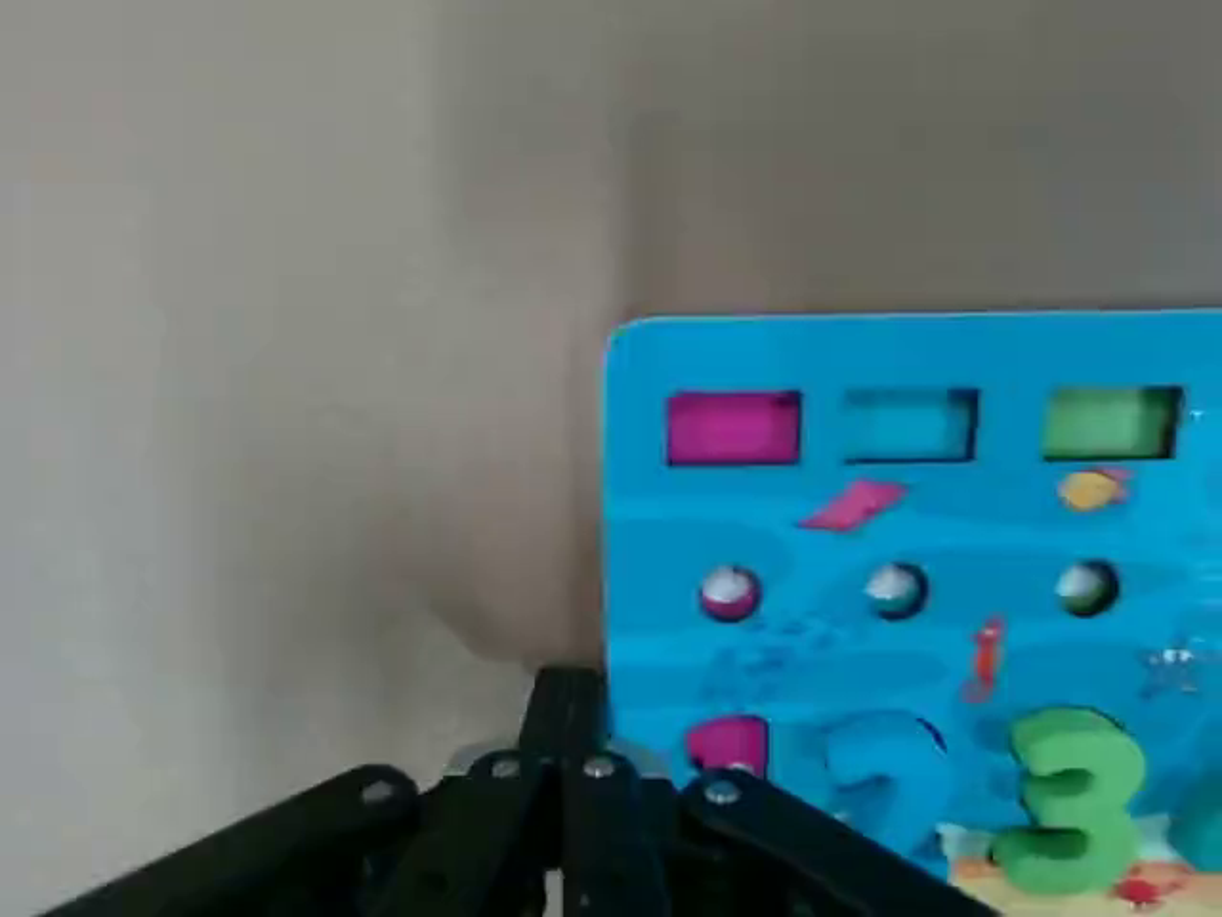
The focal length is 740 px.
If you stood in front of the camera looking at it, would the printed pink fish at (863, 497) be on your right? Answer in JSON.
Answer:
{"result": "no"}
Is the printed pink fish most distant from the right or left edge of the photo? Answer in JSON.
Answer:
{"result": "left"}
